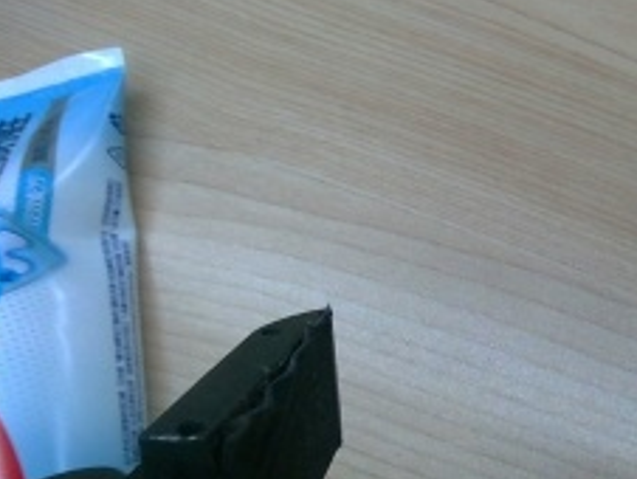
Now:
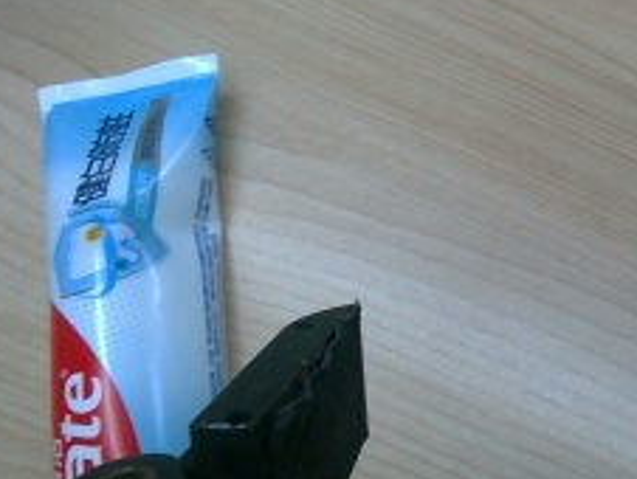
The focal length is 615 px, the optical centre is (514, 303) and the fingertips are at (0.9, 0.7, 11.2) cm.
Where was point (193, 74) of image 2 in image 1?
[96, 70]
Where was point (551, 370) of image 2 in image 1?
[510, 364]
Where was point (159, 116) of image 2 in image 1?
[56, 116]
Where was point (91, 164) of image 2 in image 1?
out of view
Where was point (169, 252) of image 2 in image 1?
[69, 261]
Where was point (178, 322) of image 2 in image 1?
[79, 338]
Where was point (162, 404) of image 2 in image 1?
[64, 428]
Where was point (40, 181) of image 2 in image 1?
out of view
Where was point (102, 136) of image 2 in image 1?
out of view
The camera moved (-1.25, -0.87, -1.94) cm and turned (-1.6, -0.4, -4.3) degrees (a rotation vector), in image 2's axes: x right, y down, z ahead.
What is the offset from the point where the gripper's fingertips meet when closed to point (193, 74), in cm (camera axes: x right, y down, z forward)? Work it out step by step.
Match in image 1: (96, 70)
Lens distortion: small
Corrected for the turn = (96, 70) rotated by (1.6, 0.4, 4.3) degrees = (117, 20)
Shift in x = 117 - 193 = -76 px
Pixels from centre = 117 - 514 = -397 px
Depth = (focal length × move right - pixels from centre × move ahead) / shift = (615 × (-1.25) - (-397) × (-1.94)) / (-76) = (-768.75 - 770.18) / (-76) = -1538.93 / (-76) = 20.2 cm
Right of the camera = (x - centre x) × depth / focal length = (193 - 514) × 20.2 / 615 = -10.5 cm
Down from the camera = (y - centre y) × depth / focal length = (74 - 303) × 20.2 / 615 = -7.5 cm
Offset = (right, down, depth) - fingertips = (-10.5, -7.5, 20.2) - (0.9, 0.7, 11.2) = (-11.4, -8.2, 9.0) cm
Would the fingertips close on that exact spot? no
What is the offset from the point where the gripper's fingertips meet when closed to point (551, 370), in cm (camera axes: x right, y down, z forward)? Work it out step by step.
Match in image 1: (510, 364)
Lens distortion: small
Corrected for the turn = (510, 364) rotated by (1.6, 0.4, 4.3) degrees = (510, 346)
Shift in x = 510 - 551 = -41 px
Pixels from centre = 510 - 514 = -4 px
Depth = (focal length × move right - pixels from centre × move ahead) / shift = (615 × (-1.25) - (-4) × (-1.94)) / (-41) = (-768.75 - 7.76) / (-41) = -776.51 / (-41) = 18.9 cm
Right of the camera = (x - centre x) × depth / focal length = (551 - 514) × 18.9 / 615 = 1.1 cm
Down from the camera = (y - centre y) × depth / focal length = (370 - 303) × 18.9 / 615 = 2.1 cm
Offset = (right, down, depth) - fingertips = (1.1, 2.1, 18.9) - (0.9, 0.7, 11.2) = (0.2, 1.4, 7.7) cm
Would the fingertips close on that exact spot? no
